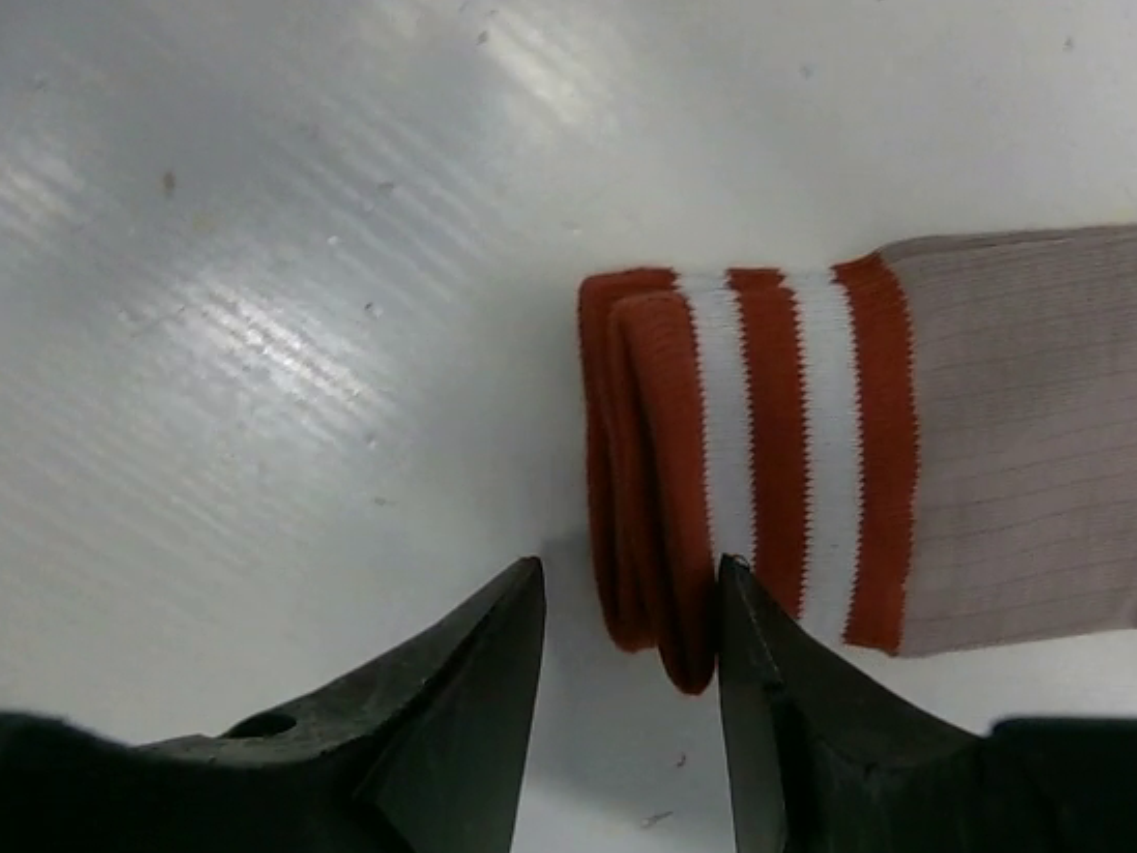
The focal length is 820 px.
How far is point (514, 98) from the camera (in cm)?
13.3
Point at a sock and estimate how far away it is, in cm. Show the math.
Position in the image: (982, 439)
Opposite edges: (936, 238), (966, 647)
Size in pixels = sqrt((966 - 936)^2 + (647 - 238)^2) = 410 px
Actual size: about 8.3 cm
Depth = focal length * actual size / size in pixels = 820 * 8.3 / 410 = 16.6 cm
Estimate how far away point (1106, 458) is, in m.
0.16
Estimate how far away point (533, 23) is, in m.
0.13
